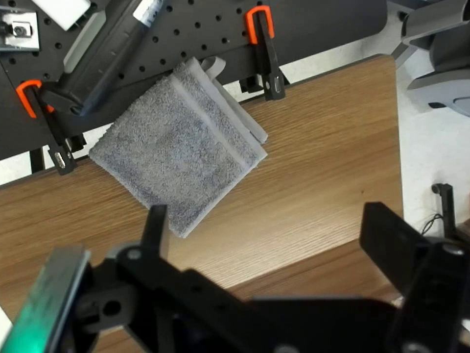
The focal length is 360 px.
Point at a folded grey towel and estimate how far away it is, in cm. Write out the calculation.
Pixel: (179, 146)
Edge pixels: (133, 196), (231, 97)
Apparent size = sqrt((231 - 133)^2 + (196 - 97)^2) = 139 px
Real size: about 18.2 cm
Depth = focal length * real size / apparent size = 360 * 18.2 / 139 = 47.1 cm
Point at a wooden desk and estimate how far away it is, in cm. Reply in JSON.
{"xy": [328, 133], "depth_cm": 51.2}
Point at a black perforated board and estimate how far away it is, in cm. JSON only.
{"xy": [211, 32], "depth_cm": 42.1}
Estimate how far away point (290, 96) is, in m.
0.482
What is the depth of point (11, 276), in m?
0.499
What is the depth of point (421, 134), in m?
1.332
